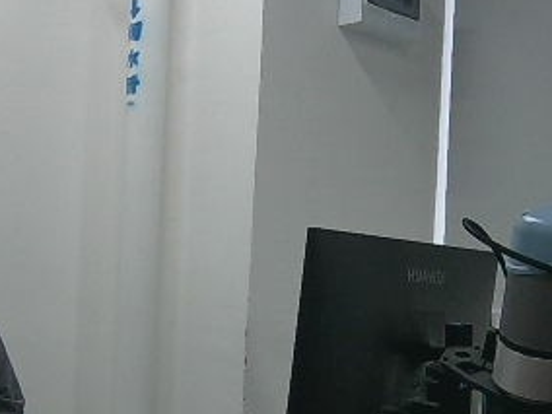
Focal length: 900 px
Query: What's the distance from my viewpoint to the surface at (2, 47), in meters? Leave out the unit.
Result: 2.74
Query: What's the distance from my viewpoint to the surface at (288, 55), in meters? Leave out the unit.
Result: 2.62
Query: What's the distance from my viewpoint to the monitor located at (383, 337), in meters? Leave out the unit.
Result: 1.21
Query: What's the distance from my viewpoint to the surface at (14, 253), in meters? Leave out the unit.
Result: 2.74
